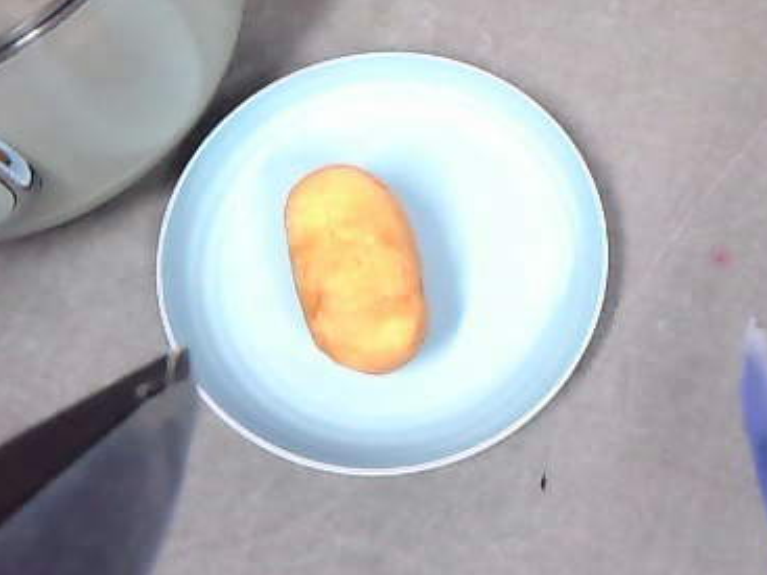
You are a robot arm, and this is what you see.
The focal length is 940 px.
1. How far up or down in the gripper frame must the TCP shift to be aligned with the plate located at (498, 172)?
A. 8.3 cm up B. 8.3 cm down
B
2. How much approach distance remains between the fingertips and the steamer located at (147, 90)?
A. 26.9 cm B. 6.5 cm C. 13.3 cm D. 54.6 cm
A
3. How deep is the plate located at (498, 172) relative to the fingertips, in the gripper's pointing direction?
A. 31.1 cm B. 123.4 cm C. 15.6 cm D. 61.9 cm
A
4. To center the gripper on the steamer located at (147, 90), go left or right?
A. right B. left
B
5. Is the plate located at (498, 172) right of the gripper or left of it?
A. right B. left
A
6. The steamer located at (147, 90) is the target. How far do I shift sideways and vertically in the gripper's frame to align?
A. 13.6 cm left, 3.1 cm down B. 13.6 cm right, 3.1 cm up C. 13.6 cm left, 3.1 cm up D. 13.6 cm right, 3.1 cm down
A
